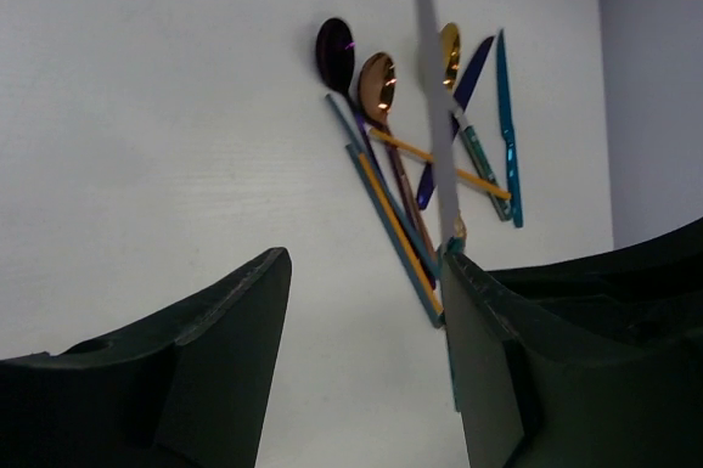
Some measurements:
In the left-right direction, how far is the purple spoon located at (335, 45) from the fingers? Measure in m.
From here, 0.031 m left.
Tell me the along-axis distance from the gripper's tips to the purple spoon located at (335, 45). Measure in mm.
It's 222 mm.
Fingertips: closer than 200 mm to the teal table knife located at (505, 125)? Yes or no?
no
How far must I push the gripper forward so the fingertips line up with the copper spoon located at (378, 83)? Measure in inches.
Still 8.6 in.
